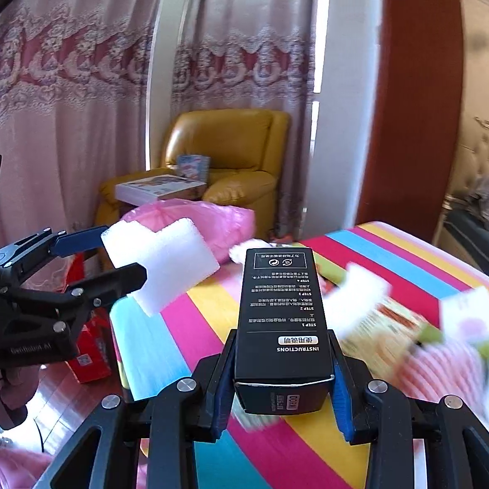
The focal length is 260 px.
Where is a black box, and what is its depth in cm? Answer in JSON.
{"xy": [284, 370], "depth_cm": 8.8}
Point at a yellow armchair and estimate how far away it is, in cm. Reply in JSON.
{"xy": [243, 143], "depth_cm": 138.6}
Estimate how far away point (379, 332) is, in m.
0.199
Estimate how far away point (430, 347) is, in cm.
18.0
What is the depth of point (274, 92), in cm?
144.7
